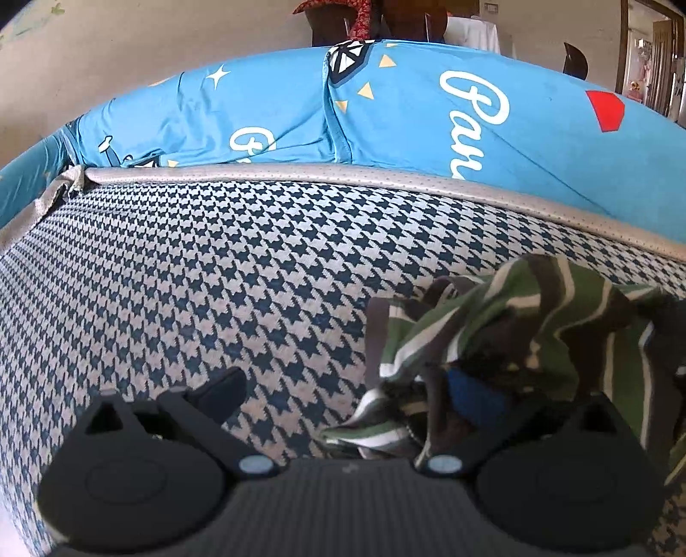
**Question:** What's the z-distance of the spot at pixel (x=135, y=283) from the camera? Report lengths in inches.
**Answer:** approx. 10.6 inches

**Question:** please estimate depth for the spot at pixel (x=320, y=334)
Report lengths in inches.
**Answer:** approx. 8.6 inches

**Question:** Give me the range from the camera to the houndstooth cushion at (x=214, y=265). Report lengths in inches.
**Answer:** approx. 10.8 inches

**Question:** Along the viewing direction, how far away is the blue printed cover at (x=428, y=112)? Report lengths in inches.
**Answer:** approx. 12.3 inches

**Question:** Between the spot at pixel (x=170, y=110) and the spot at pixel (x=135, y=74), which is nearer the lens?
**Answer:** the spot at pixel (x=170, y=110)

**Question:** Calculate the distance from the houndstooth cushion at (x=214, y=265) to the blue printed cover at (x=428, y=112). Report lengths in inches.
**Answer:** approx. 11.1 inches

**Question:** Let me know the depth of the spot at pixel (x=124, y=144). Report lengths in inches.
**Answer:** approx. 18.0 inches

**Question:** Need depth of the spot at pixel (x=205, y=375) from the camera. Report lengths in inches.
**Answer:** approx. 7.9 inches

